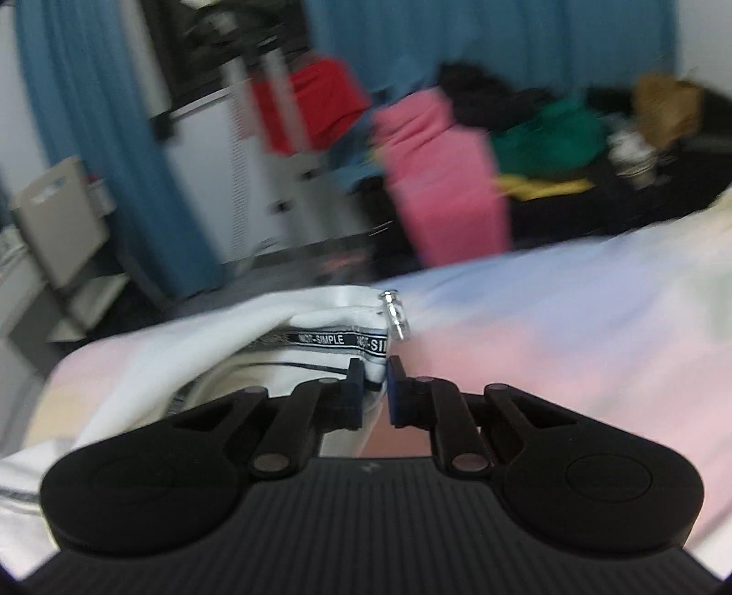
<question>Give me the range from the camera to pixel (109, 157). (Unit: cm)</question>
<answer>109.4</answer>
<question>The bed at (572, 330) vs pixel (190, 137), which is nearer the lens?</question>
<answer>bed at (572, 330)</answer>
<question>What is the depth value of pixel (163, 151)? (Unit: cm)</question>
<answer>125.7</answer>
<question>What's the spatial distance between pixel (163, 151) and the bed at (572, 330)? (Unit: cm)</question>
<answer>164.8</answer>
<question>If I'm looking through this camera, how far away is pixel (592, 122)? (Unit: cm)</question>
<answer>70.6</answer>
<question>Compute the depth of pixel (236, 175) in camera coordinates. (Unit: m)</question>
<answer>1.364</answer>
